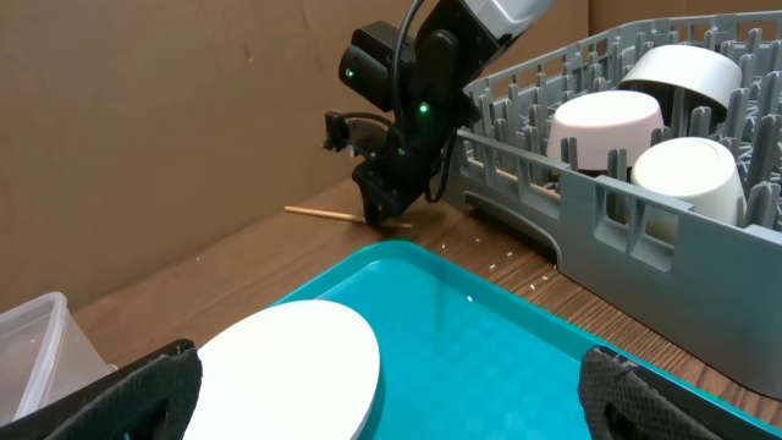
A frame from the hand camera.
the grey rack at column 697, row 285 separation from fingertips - 246 mm.
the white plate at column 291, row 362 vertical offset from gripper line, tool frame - Down by 181 mm.
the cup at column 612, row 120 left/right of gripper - Right.
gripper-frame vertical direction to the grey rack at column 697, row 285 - Down.
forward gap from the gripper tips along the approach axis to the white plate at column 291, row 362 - 176 mm.
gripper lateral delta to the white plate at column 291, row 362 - Left by 84 mm.
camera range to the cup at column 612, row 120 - 368 mm.
